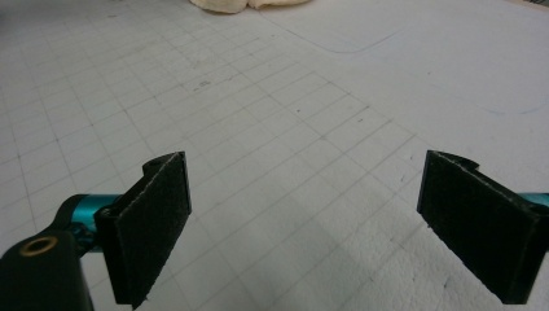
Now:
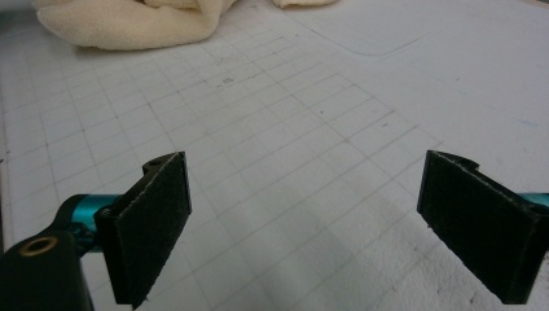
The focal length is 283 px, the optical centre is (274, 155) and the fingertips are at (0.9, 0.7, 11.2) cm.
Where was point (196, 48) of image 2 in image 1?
[173, 52]
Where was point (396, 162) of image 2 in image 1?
[372, 156]
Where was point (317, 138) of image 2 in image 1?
[295, 136]
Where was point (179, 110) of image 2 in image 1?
[156, 115]
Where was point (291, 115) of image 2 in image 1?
[269, 115]
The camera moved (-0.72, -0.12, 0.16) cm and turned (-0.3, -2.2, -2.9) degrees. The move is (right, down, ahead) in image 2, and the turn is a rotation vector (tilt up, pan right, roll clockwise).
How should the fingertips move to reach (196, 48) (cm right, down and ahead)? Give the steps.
In image 1: (173, 52)
Lens distortion: small
With the camera's turn undone = (173, 52) rotated by (0.3, 2.2, 2.9) degrees = (190, 47)
Shift in x = 190 - 196 = -6 px, too small to triangulate
Depth by eye ≈ 26.6 cm
Right of the camera = (x - centre x) × depth / focal length = (196 - 274) × 26.6 / 283 = -7.3 cm
Down from the camera = (y - centre y) × depth / focal length = (48 - 155) × 26.6 / 283 = -10.1 cm
Offset = (right, down, depth) - fingertips = (-7.3, -10.1, 26.6) - (0.9, 0.7, 11.2) = (-8.2, -10.8, 15.4) cm
If I closed now, would that point be between the fingertips? no
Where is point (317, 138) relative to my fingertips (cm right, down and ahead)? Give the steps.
In image 1: (295, 136)
Lens distortion: small, but there's too little parallax to triangulate reliably
Depth by eye ≈ 18.8 cm
Right of the camera = (x - centre x) × depth / focal length = (317 - 274) × 18.8 / 283 = 2.9 cm
Down from the camera = (y - centre y) × depth / focal length = (138 - 155) × 18.8 / 283 = -1.1 cm
Offset = (right, down, depth) - fingertips = (2.9, -1.1, 18.8) - (0.9, 0.7, 11.2) = (2.0, -1.8, 7.6) cm
If I closed now, would that point be between the fingertips? no
